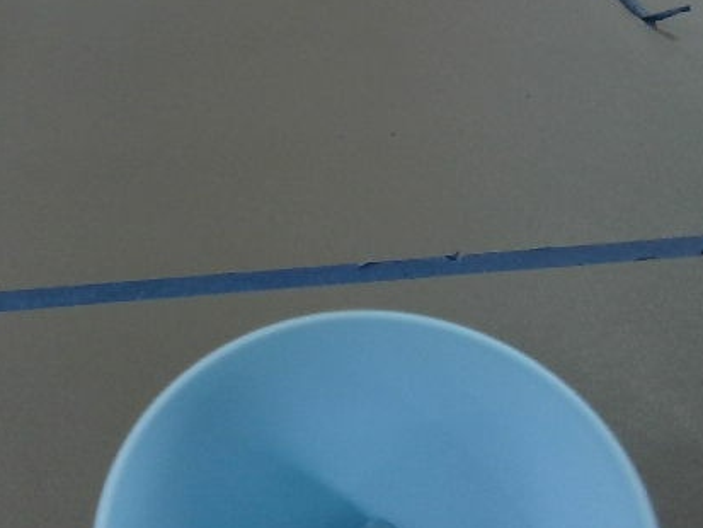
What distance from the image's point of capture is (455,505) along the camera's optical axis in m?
0.153

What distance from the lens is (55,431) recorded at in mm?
222

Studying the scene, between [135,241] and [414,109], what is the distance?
0.137 metres

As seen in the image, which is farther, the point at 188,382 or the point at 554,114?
the point at 554,114

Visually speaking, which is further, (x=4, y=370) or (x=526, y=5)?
(x=526, y=5)

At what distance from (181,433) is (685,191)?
0.796ft

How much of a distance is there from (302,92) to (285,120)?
23 mm

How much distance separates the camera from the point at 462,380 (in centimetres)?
13.9

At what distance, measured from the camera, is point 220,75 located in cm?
36.8

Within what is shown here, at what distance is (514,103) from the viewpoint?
1.154 ft

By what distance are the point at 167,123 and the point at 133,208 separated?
0.059 metres

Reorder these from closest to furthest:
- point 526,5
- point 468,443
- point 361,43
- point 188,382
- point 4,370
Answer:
point 188,382 < point 468,443 < point 4,370 < point 361,43 < point 526,5

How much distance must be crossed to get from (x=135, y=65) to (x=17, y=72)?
55 mm

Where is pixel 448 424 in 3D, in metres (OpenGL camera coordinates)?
(0.018, -0.030, -0.146)

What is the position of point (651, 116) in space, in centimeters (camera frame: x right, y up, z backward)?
(12.7, 6.3, -34.4)

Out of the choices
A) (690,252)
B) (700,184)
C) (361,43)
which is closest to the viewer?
(690,252)

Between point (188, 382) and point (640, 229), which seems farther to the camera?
point (640, 229)

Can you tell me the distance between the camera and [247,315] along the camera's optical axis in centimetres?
25.5

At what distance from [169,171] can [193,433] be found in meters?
0.200

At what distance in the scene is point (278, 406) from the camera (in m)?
0.141

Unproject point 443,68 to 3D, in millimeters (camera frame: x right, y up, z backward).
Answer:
(43, 91, -373)

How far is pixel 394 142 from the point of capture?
0.329 meters

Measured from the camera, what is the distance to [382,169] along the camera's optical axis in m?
0.315
